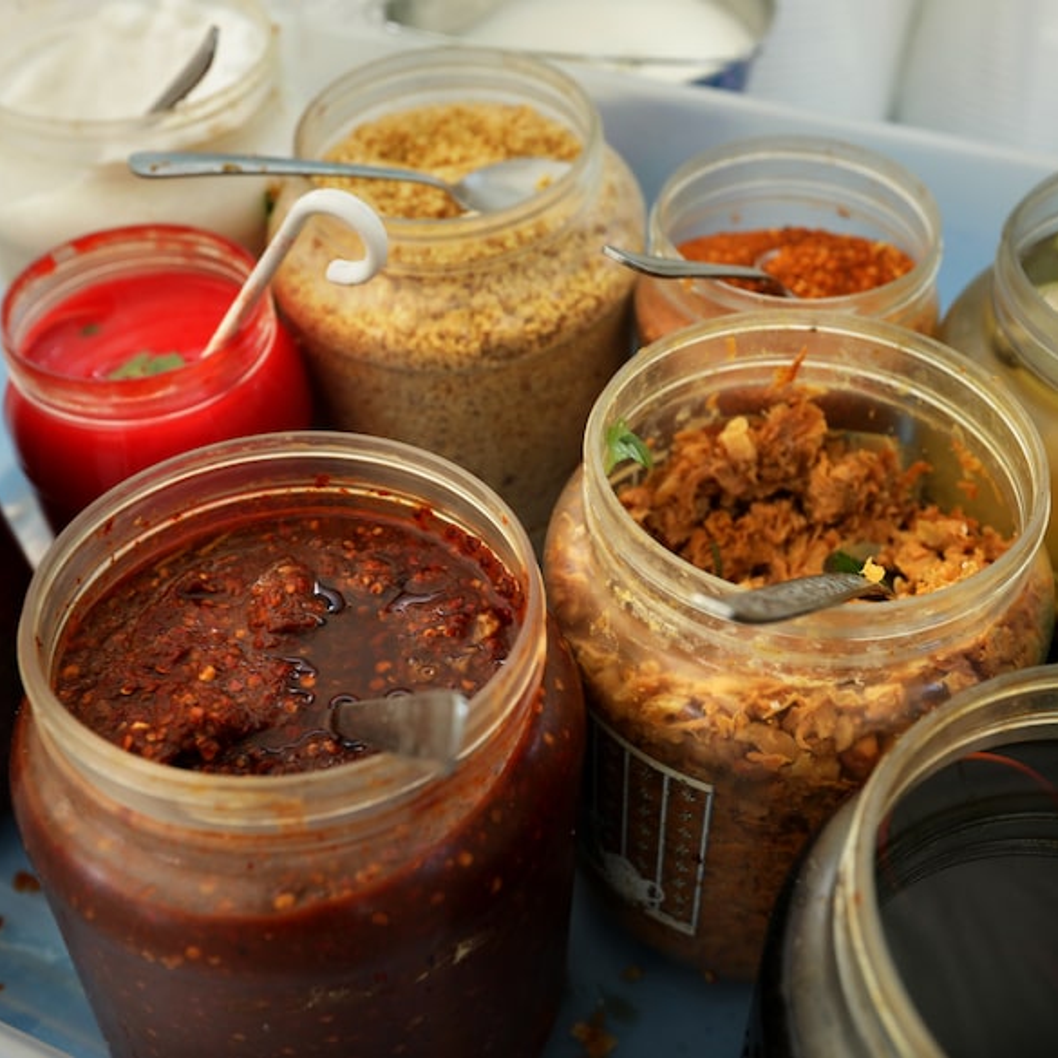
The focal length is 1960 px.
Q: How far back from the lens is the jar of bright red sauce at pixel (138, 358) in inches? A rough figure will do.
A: Around 23 in.
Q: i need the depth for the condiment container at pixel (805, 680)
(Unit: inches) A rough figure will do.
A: Around 18 in.
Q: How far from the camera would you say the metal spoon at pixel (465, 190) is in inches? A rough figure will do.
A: Around 23 in.
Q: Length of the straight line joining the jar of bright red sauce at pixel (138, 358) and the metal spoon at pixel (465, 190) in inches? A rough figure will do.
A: Around 4 in.
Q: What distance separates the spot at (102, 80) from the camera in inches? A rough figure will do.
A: Around 25 in.
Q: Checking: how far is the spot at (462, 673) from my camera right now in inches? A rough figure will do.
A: Around 18 in.
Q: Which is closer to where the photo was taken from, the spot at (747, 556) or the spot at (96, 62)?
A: The spot at (747, 556).
